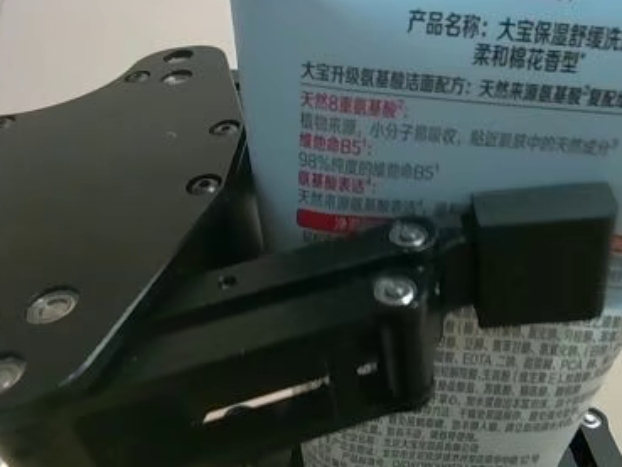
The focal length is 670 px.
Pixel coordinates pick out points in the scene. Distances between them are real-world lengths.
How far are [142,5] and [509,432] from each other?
1.608 ft

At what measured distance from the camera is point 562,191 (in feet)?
0.266

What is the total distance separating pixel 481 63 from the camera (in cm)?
7.5

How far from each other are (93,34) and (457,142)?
55.2cm

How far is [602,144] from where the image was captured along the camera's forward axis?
78 mm

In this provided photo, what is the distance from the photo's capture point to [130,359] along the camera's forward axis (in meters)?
0.074

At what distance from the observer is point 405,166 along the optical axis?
83 mm

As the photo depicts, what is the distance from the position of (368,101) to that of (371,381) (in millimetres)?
35

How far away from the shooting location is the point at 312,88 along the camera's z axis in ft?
0.265

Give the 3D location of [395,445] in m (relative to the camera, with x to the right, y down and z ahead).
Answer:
(0.015, 0.037, 0.114)

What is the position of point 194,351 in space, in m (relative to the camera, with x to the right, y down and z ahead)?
(-0.012, 0.013, 0.072)

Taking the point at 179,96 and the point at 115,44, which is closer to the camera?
the point at 179,96

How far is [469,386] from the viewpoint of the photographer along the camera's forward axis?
10.4 centimetres

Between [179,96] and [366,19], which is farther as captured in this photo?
[179,96]

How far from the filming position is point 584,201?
0.261 ft

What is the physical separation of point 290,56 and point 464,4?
0.021 m

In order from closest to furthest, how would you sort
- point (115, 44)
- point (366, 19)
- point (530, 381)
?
point (366, 19), point (530, 381), point (115, 44)

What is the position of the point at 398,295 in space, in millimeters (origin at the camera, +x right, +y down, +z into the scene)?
(11, 7, 79)

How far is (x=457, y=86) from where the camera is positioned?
7.7 centimetres

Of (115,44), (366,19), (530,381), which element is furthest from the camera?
(115,44)

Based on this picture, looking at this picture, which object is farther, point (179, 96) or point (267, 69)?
point (179, 96)
